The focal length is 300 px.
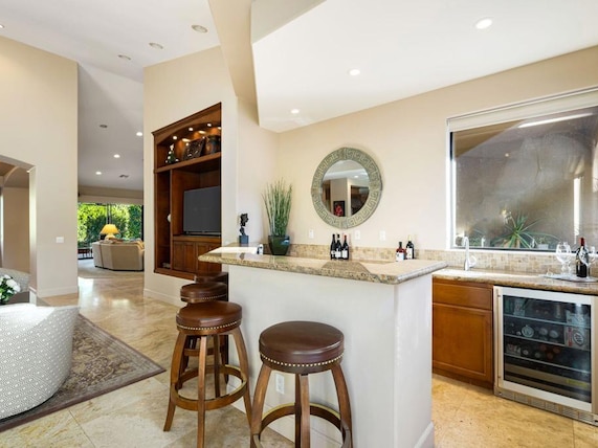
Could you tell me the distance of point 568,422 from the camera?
207cm

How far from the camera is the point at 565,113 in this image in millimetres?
2635

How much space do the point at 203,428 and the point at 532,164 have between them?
3318 millimetres

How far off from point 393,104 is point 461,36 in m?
1.26

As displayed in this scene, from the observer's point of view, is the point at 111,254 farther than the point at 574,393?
Yes

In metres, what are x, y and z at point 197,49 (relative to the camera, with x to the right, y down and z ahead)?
(-1.52, -2.60, 4.51)

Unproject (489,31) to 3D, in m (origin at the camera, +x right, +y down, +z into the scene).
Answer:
(1.29, -1.31, 2.09)

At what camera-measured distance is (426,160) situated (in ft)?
10.4

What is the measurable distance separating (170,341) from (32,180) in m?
4.44

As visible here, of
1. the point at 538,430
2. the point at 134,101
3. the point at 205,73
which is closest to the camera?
the point at 538,430

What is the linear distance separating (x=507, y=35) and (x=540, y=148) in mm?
1136

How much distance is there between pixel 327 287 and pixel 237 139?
282 cm

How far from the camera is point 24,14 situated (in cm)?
417

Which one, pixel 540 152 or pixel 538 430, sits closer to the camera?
pixel 538 430

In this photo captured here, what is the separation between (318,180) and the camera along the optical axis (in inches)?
157

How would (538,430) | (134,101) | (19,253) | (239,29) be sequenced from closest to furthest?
1. (538,430)
2. (239,29)
3. (134,101)
4. (19,253)

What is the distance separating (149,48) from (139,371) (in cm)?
460

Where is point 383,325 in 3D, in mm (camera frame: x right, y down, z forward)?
(404, 483, 1460)

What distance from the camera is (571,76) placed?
2.47 meters

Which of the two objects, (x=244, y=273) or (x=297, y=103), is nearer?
(x=244, y=273)

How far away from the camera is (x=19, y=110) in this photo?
504 cm

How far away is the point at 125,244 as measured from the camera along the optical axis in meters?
8.37

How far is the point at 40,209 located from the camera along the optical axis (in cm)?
532
